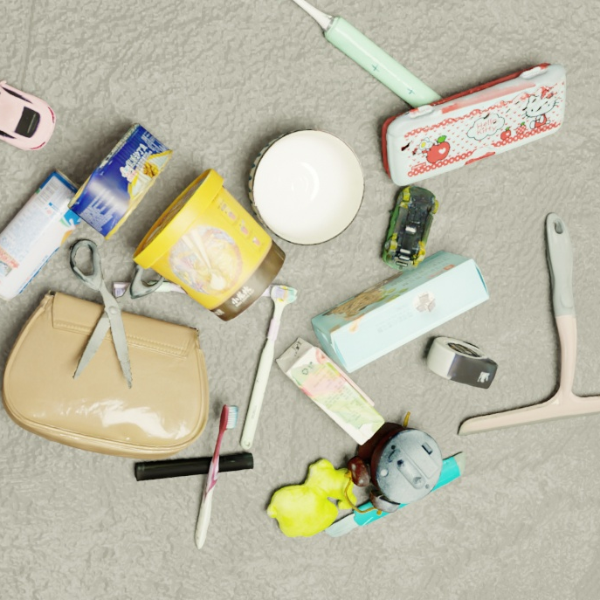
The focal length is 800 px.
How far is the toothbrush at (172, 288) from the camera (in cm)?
85.2
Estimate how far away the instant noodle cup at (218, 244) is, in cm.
79.5
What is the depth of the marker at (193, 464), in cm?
88.3
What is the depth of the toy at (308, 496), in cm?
90.6
